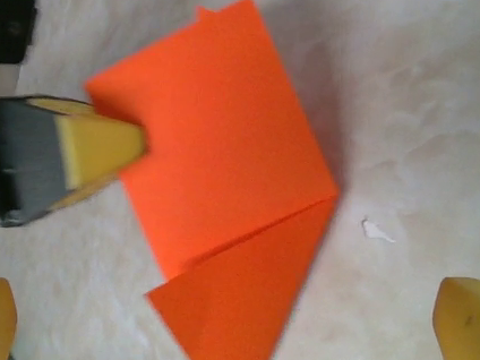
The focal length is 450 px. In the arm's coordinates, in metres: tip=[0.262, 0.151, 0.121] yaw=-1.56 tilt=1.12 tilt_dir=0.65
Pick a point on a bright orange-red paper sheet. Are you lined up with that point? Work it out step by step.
Bright orange-red paper sheet: at (234, 193)
Spot straight below the gripper: (459, 297)
Gap right in the image ≈ -0.075 m
Gap up in the image ≈ 0.046 m
Image right, in the arm's axes = (cos(yaw), sin(yaw)) = (cos(-1.56), sin(-1.56)) = (0.011, -1.000)
Image up, in the arm's axes = (-sin(yaw), cos(yaw)) = (1.000, 0.011)
Move = gap right × image right + gap up × image up = -0.075 × (0.011, -1.000) + 0.046 × (1.000, 0.011) = (0.045, 0.076) m
Goal = tip + move = (0.262, 0.151) + (0.045, 0.076) = (0.307, 0.227) m
Length of the move = √(0.045² + 0.076²) = 0.088 m
Lined up (within 0.02 m)? 0.088 ≥ 0.02, so no
